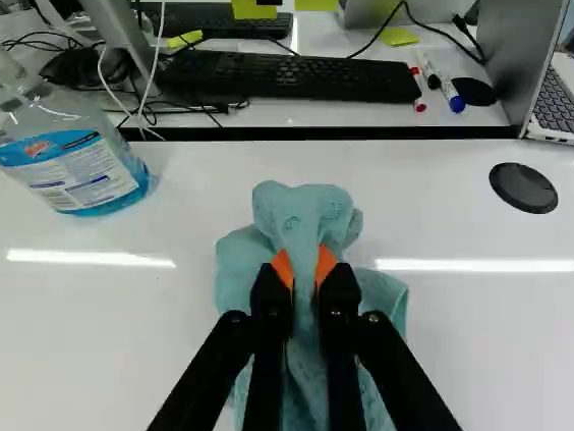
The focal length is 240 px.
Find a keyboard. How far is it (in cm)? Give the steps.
Pixel: (196, 70)
Endpoints: (163, 71), (414, 80)
Size in pixels = √((414 − 163)² + (80 − 71)²) = 251 px
True size ≈ 42.5 cm
Depth = focal length × true size / size in pixels = 240 × 42.5 / 251 = 40.6 cm
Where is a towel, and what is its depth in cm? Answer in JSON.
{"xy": [305, 216], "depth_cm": 14.2}
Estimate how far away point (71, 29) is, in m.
0.403
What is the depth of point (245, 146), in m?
0.369
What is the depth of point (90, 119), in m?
0.231
